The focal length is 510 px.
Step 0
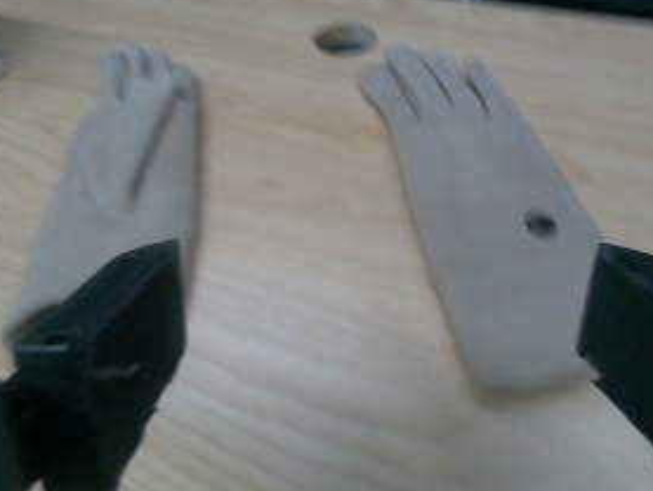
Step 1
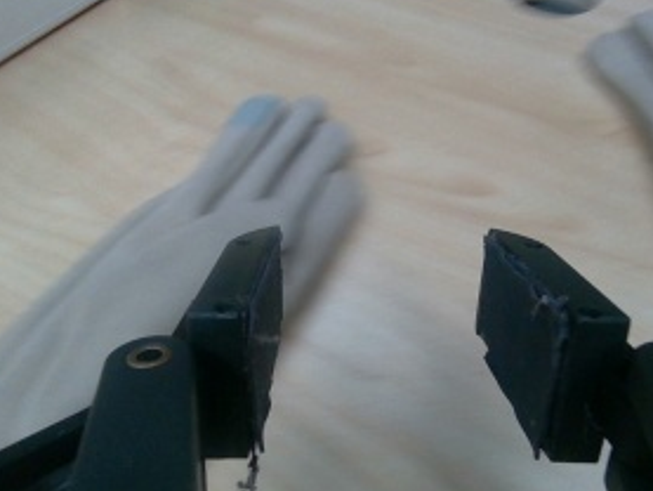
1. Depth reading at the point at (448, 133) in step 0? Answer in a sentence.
The range from the camera to the point at (448, 133) in step 0 is 285mm.
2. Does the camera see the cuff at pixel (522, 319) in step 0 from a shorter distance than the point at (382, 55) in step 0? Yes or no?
Yes.
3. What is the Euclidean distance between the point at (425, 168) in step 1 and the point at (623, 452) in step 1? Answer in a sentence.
The vector from the point at (425, 168) in step 1 to the point at (623, 452) in step 1 has a length of 164mm.
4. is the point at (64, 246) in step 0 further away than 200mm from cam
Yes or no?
Yes.
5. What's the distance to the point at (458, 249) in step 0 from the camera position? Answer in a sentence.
The point at (458, 249) in step 0 has a depth from the camera of 242mm.
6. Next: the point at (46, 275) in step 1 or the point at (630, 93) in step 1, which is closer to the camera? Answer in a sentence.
Weighing the point at (46, 275) in step 1 against the point at (630, 93) in step 1 for camera distance, the nearer is the point at (46, 275) in step 1.
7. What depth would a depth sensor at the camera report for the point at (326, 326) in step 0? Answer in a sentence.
The point at (326, 326) in step 0 has a depth from the camera of 235mm.
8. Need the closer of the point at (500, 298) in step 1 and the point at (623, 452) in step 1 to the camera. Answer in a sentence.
From the camera's viewpoint, the closer of the point at (500, 298) in step 1 and the point at (623, 452) in step 1 is the point at (623, 452) in step 1.
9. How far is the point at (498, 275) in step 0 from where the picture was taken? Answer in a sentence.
Seen from the camera, the point at (498, 275) in step 0 lies at a depth of 231mm.
